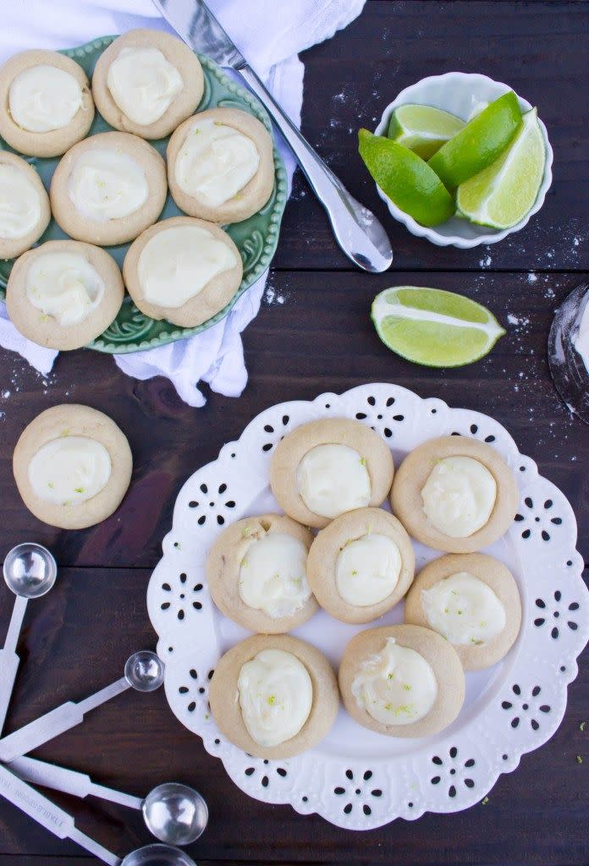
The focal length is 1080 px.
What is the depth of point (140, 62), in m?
0.47
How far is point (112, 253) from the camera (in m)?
0.49
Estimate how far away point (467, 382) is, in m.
0.51
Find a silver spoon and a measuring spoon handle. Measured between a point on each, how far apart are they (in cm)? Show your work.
Silver spoon: at (157, 806), depth ≈ 48.6 cm
Measuring spoon handle: at (69, 781), depth ≈ 48.9 cm
Offset in the image plane ≈ 4.2 cm
Depth offset = 48.9 − 48.6 = 0.3 cm
Distance = √(offset in the image plane² + depth offset²) = √(4.2² + 0.3²) = 4.2 cm
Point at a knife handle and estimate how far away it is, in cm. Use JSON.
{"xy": [331, 191], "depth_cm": 49.4}
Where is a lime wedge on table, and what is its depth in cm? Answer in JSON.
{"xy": [434, 326], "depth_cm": 48.9}
